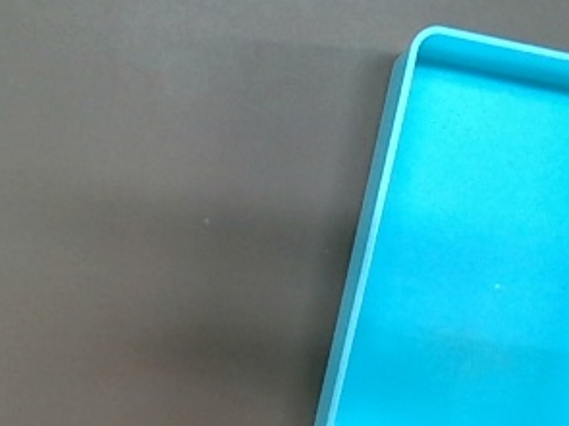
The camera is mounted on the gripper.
Input: What's the range from the camera to the spot at 359,280 in millimetres? Roughly is fine. Say it as you would aloud.
Output: four hundred forty-three millimetres
Input: What's the range from the camera to the spot at 272,324 in millimetres? Roughly is fine. Say it as you would aloud.
Output: five hundred forty-seven millimetres
Input: What's the range from the camera to the spot at 427,95 in millimetres? Roughly is fine. Say it as you would aloud.
Output: five hundred nineteen millimetres
Input: What's the range from the camera to the spot at 496,93 in millimetres? Roughly is fine. Say it as you would aloud.
Output: five hundred twenty-one millimetres
Input: What's the range from the camera to the spot at 562,311 in millimetres? Roughly is fine. Say it as you would aloud.
Output: five hundred forty-nine millimetres
Input: What's the range from the camera to the spot at 558,213 in millimetres? Roughly is fine. Say it as you would aloud.
Output: five hundred thirty-seven millimetres
